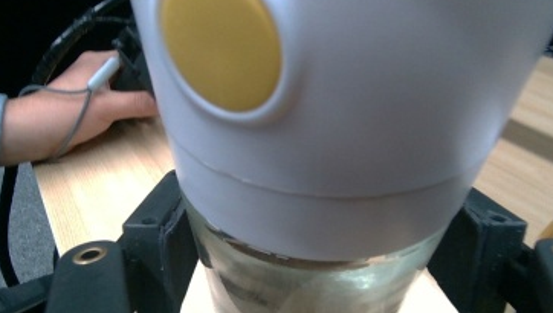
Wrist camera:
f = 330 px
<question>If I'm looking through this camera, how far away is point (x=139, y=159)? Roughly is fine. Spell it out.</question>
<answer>eleven inches</answer>
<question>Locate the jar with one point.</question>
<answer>(x=316, y=167)</answer>
